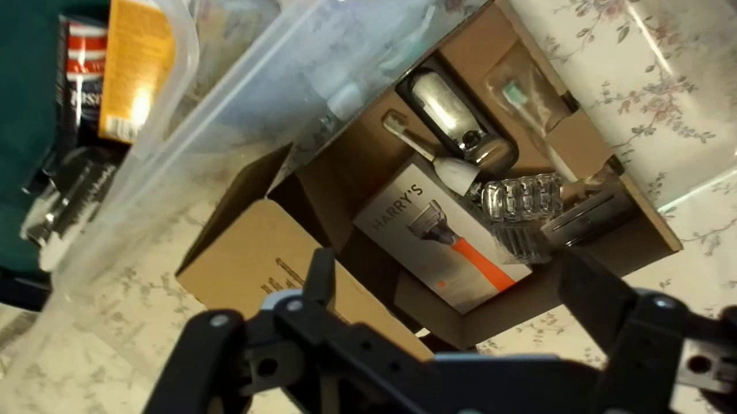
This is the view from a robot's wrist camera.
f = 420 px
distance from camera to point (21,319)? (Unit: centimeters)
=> Point (21,319) sits about 49.5 centimeters away.
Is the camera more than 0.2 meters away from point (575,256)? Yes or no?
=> no
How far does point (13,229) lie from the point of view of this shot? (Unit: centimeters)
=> That's 38.1 centimeters.
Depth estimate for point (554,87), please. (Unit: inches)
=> 16.5 inches from the camera.
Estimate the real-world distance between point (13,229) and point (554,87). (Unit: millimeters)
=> That's roughly 524 millimeters.
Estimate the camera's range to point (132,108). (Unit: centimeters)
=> The depth is 33.2 centimeters.
